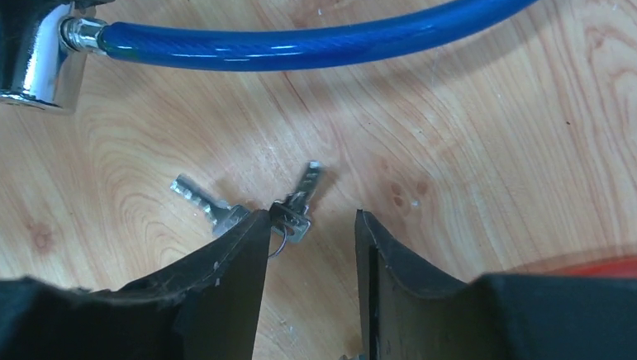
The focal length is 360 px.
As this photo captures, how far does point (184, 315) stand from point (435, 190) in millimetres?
116

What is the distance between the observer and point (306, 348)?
15.6cm

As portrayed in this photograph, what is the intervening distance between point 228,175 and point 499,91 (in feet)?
0.397

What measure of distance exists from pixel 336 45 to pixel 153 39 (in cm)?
5.7

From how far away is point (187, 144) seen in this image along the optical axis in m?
0.160

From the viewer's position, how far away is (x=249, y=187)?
0.516 feet

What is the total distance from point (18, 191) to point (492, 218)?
217mm

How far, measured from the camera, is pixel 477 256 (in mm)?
148

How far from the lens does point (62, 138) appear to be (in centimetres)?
16.6

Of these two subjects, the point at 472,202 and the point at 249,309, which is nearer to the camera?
the point at 249,309

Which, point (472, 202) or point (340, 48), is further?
point (472, 202)

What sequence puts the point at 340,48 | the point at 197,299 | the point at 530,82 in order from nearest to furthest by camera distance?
1. the point at 197,299
2. the point at 340,48
3. the point at 530,82

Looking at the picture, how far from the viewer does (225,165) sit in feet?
0.519

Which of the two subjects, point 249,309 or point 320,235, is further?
point 320,235

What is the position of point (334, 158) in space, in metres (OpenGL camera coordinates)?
(0.007, 0.009, -0.153)

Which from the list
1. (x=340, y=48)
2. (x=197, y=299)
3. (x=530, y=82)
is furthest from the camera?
(x=530, y=82)

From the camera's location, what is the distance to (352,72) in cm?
15.2

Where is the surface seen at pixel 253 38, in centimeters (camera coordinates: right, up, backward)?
(-2.0, 4.3, -10.8)

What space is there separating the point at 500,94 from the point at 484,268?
0.240 feet

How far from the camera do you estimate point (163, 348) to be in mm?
57

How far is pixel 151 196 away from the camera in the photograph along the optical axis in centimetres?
16.2

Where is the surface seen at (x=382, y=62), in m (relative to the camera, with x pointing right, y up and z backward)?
(0.027, 0.050, -0.150)

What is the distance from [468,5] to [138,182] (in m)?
0.150
